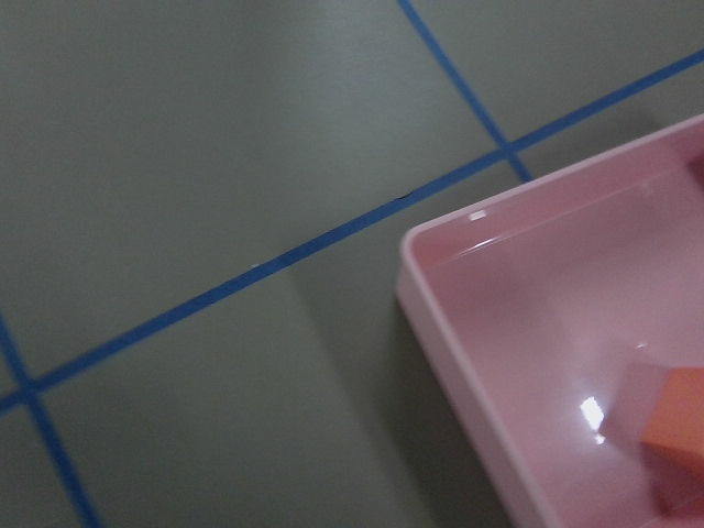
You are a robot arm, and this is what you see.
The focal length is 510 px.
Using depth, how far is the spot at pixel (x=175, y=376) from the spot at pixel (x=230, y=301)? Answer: 64 mm
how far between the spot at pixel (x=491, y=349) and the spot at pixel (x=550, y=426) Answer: 66 mm
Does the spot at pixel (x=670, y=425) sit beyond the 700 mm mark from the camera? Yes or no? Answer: no
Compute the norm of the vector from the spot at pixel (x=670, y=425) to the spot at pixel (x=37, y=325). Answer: 444 mm
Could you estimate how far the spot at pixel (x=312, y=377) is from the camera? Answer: 362 mm
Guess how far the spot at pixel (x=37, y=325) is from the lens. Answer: 357 mm
